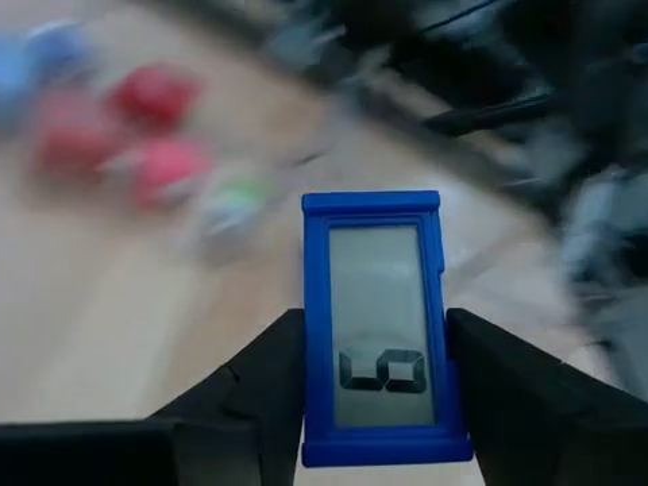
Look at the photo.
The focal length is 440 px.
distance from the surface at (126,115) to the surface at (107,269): 0.127 meters
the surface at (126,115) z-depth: 0.314 meters
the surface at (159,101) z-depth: 0.316 meters
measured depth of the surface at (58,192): 0.261 meters
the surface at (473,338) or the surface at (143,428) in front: The surface at (143,428)
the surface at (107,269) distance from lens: 0.246 meters
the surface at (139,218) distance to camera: 0.277 meters
